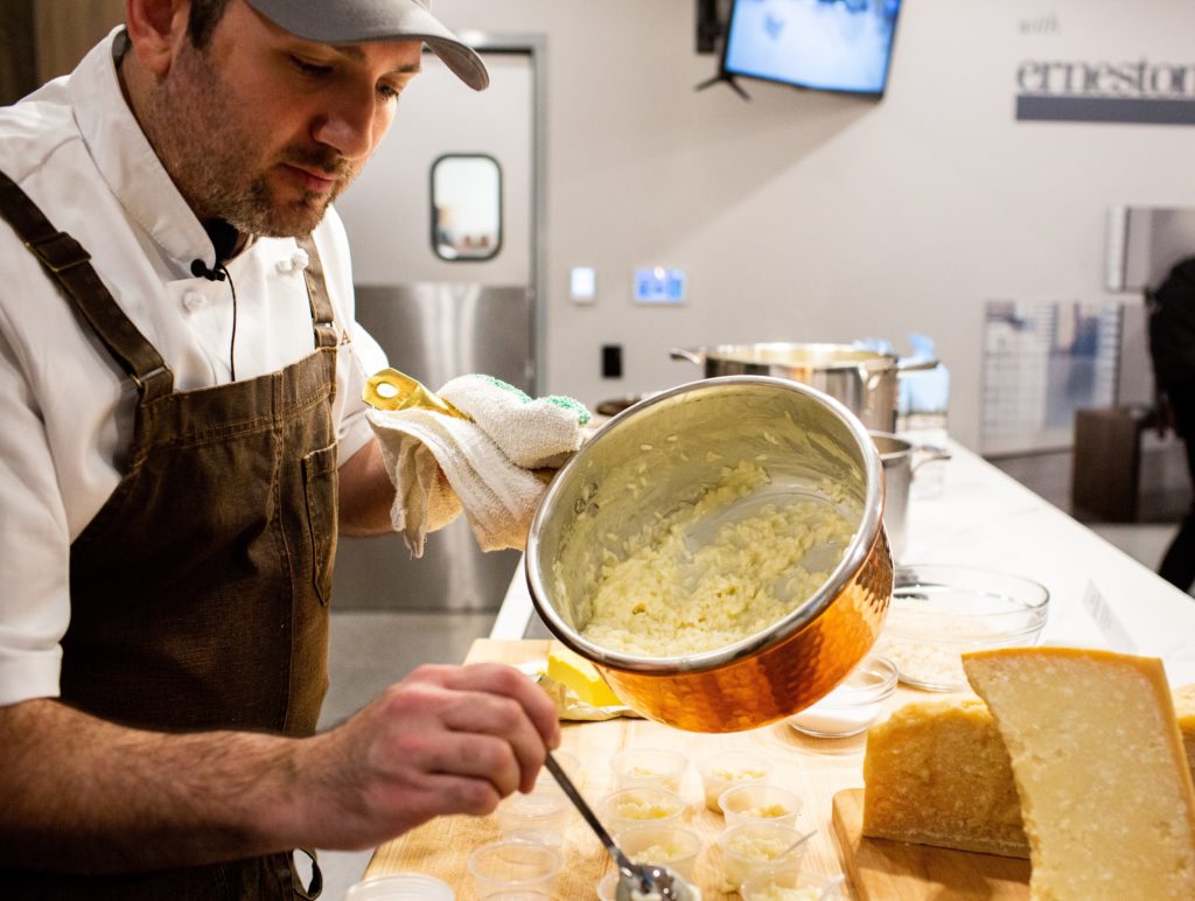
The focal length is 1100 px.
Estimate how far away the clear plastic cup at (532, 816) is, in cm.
126.5
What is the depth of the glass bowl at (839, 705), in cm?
151.2
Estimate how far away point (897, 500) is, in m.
2.125
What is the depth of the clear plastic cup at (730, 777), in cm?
133.1
